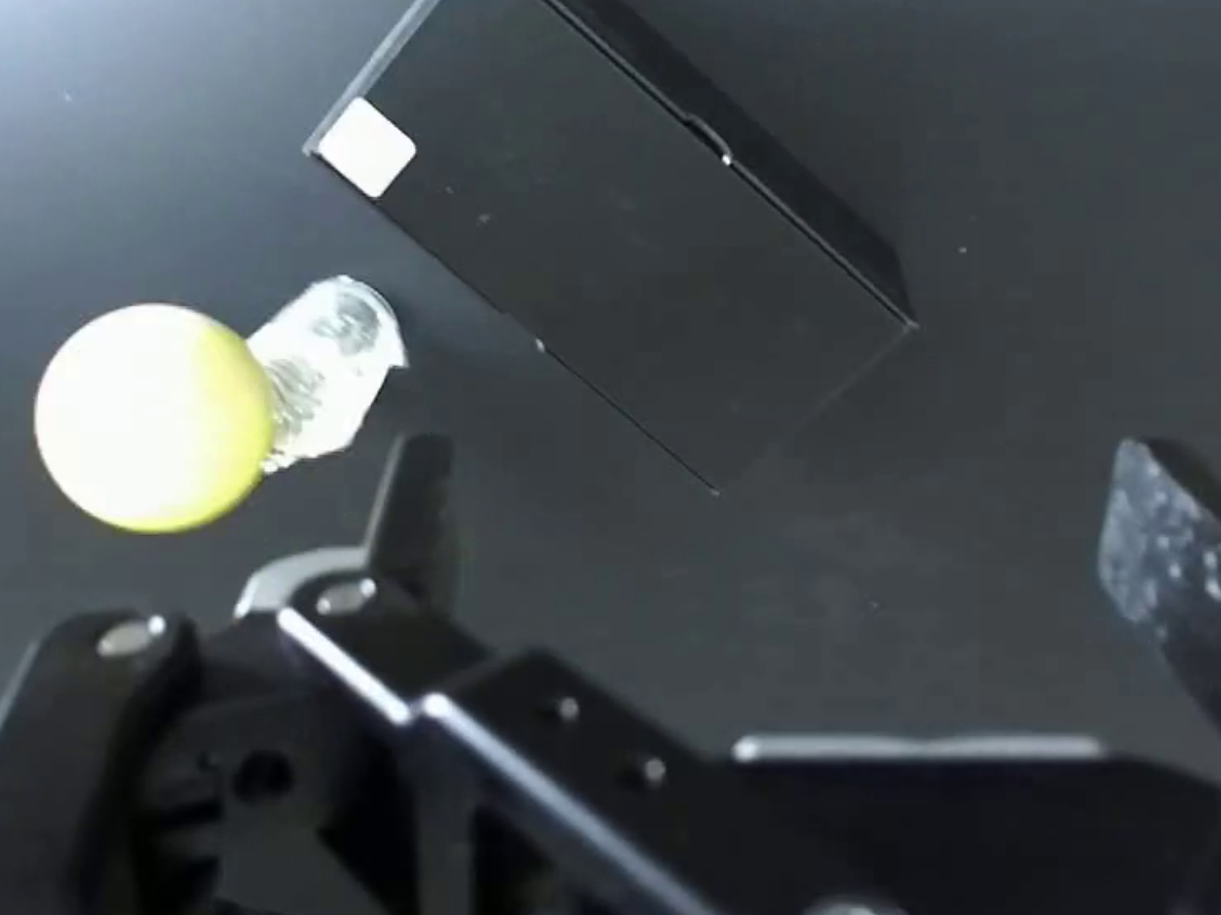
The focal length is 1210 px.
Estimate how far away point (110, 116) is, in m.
0.522
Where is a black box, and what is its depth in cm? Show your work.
Position in the image: (624, 205)
Opposite edges: (401, 19), (845, 388)
Size in the image = √((845 - 401)² + (388 - 19)²) = 577 px
Real size ≈ 20.0 cm
Depth = focal length · real size / size in the image = 1210 · 20.0 / 577 = 41.9 cm
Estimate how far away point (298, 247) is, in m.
0.533
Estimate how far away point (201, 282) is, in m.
0.549
